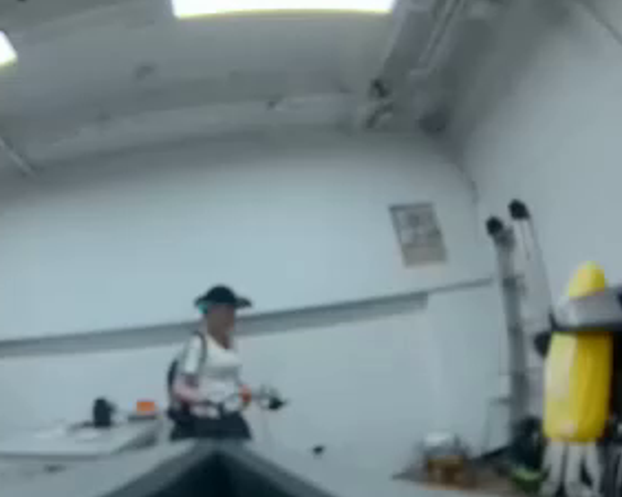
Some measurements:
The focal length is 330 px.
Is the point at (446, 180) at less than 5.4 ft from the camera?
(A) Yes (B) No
(B) No
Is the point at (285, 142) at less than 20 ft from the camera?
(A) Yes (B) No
(A) Yes
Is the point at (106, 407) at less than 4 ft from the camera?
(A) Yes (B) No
(B) No
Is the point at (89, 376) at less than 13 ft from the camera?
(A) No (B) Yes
(B) Yes
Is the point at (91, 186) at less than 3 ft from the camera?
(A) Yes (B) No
(B) No
